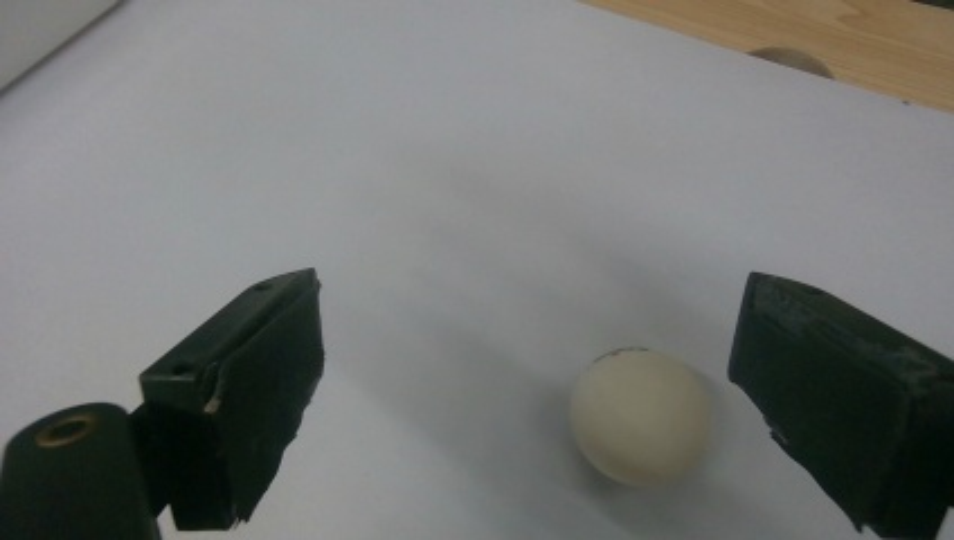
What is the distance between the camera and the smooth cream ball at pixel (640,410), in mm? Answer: 133 millimetres.
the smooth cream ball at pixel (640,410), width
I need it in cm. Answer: 3.8 centimetres.
